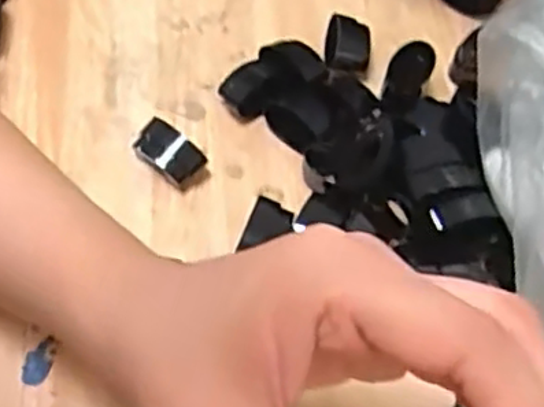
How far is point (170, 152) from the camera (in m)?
0.361
